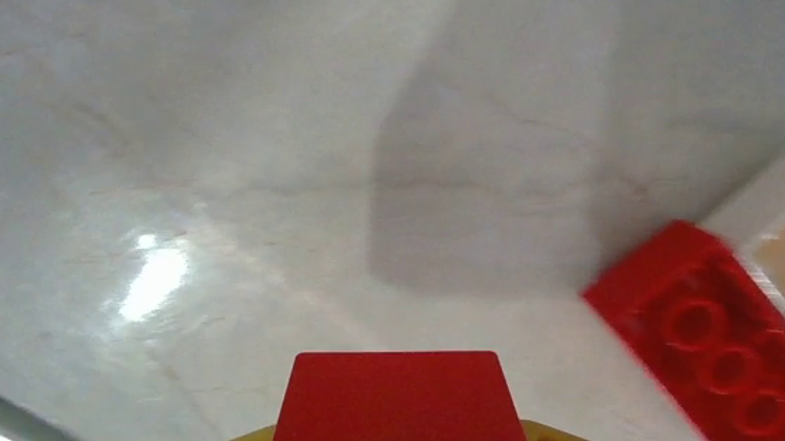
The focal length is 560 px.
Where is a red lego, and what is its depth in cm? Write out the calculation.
Position in the image: (679, 298)
Endpoints: (670, 393), (772, 306)
Apparent size = √((772 - 670)² + (393 - 306)²) = 134 px
Real size ≈ 3.1 cm
Depth = focal length · real size / apparent size = 560 · 3.1 / 134 = 13.0 cm
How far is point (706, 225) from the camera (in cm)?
13.8
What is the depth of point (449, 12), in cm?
12.8
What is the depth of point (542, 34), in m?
0.130
